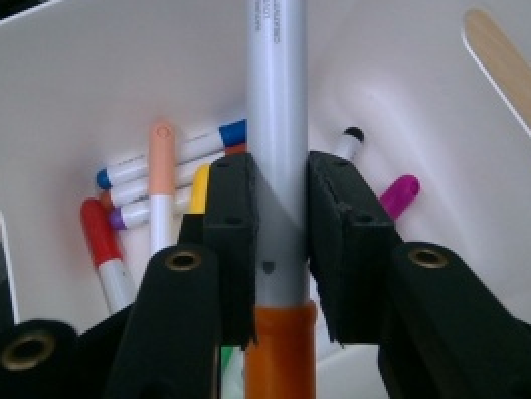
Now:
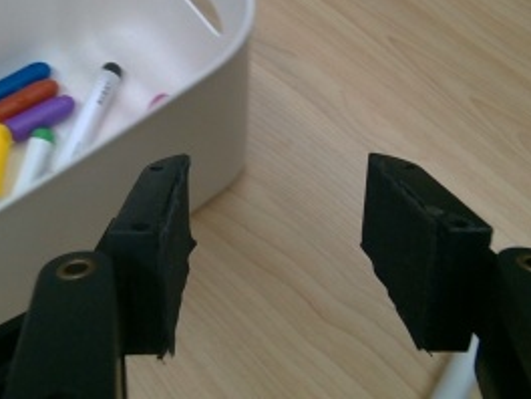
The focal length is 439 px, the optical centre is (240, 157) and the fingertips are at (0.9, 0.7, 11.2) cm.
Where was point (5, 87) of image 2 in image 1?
[241, 130]
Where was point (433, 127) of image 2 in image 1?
out of view
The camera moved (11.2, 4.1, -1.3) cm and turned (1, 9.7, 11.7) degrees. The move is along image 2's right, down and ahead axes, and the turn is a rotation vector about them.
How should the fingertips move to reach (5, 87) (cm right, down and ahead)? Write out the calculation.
In image 1: (241, 130)
Lens distortion: small
Corrected for the turn = (241, 130) rotated by (-1, -9.7, -11.7) degrees = (162, 145)
Disparity in x = 162 - 5 = 157 px
Pixels from centre = 162 - 240 = -78 px
Depth = (focal length * move right - pixels from centre * move ahead) / disparity = (439 * 11.2 - (-78) * (-1.3)) / 157 = (4916.8 - 101.4) / 157 = 4815.4 / 157 = 30.7 cm
Right of the camera: about -16.6 cm
Down from the camera: about -4.9 cm
Offset = (right, down, depth) - fingertips = (-16.6, -4.9, 30.7) - (0.9, 0.7, 11.2) = (-17.5, -5.6, 19.5) cm
Between the fingers? no
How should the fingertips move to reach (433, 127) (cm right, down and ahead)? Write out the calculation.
In image 1: out of view, so can't triangulate
Depth by eye: about 30.4 cm
Right of the camera = (x - centre x) * depth / focal length = (433 - 240) * 30.4 / 439 = 13.4 cm
Down from the camera = (y - centre y) * depth / focal length = (127 - 157) * 30.4 / 439 = -2.1 cm
Offset = (right, down, depth) - fingertips = (13.4, -2.1, 30.4) - (0.9, 0.7, 11.2) = (12.5, -2.8, 19.2) cm
Between the fingers? no
